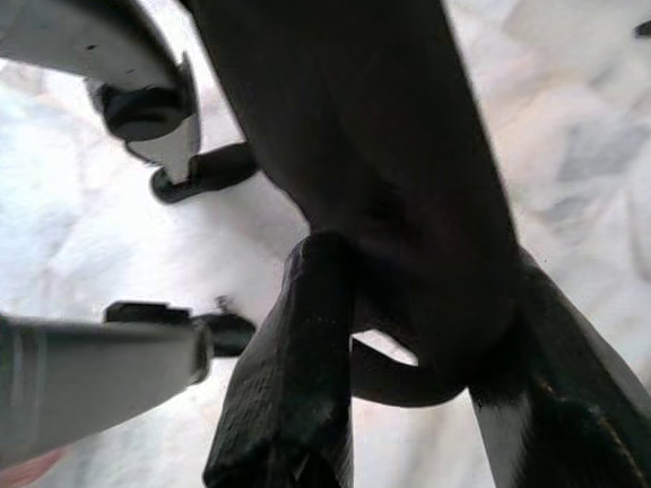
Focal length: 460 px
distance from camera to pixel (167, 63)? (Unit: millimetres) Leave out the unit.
403

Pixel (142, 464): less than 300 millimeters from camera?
No.

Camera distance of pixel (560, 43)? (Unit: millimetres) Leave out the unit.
858

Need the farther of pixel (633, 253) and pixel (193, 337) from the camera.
pixel (633, 253)

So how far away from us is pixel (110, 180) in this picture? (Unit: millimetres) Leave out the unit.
786

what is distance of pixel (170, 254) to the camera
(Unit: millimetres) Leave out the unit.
766

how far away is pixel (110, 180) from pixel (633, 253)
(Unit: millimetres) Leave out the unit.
931

